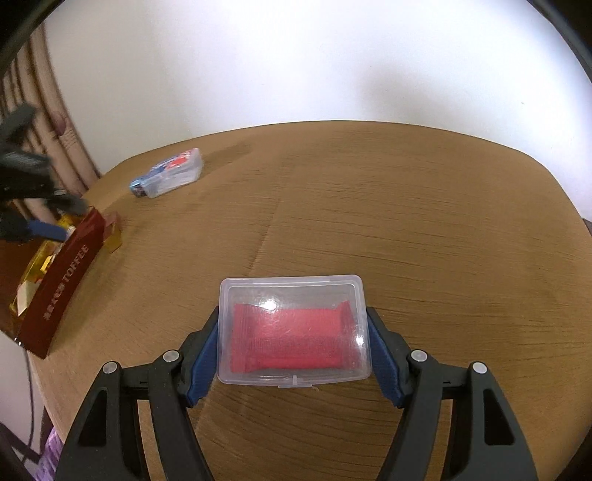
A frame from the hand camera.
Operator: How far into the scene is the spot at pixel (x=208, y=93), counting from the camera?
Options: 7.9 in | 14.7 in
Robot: 14.7 in
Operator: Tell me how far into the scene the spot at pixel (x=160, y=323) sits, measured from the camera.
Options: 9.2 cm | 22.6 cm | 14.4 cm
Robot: 14.4 cm
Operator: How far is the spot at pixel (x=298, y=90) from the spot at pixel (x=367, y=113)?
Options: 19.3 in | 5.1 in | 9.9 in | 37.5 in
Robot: 5.1 in
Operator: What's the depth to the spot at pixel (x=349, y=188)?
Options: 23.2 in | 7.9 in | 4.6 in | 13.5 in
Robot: 7.9 in
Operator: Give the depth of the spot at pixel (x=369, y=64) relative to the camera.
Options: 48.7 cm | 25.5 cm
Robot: 25.5 cm
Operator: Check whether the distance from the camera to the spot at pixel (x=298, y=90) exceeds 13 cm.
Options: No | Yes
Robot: Yes
